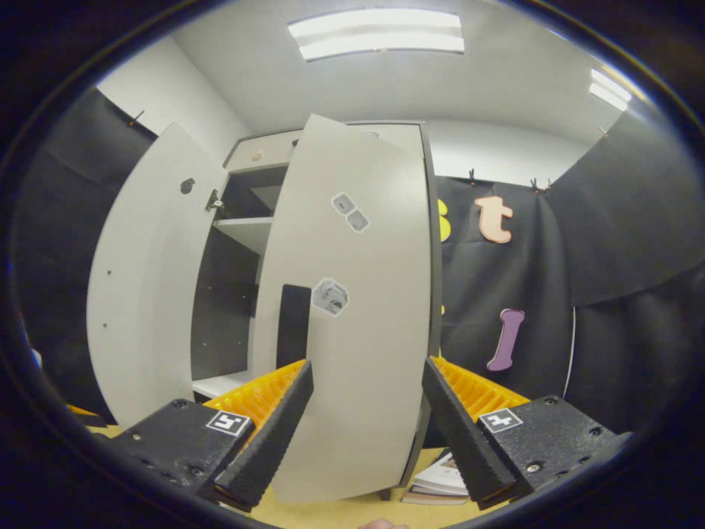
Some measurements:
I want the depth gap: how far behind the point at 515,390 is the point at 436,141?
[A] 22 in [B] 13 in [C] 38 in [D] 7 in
A
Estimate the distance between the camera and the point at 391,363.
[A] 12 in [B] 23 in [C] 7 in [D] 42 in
A
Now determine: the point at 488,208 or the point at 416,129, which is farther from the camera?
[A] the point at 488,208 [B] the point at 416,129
A
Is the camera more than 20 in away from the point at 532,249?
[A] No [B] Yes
B
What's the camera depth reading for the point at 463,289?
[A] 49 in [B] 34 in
B
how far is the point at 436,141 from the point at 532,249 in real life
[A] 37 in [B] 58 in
A
